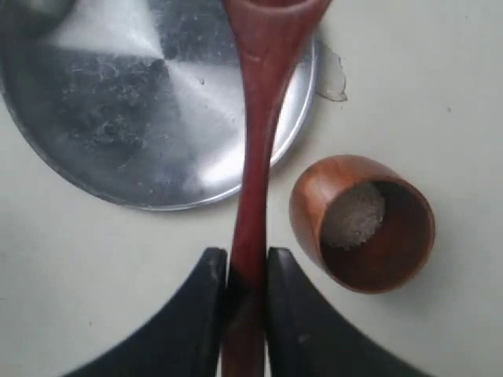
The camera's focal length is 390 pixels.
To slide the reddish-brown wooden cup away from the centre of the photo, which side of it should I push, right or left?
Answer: left
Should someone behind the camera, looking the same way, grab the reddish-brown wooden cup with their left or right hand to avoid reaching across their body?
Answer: right
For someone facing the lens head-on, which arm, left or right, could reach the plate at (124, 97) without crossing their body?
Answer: right
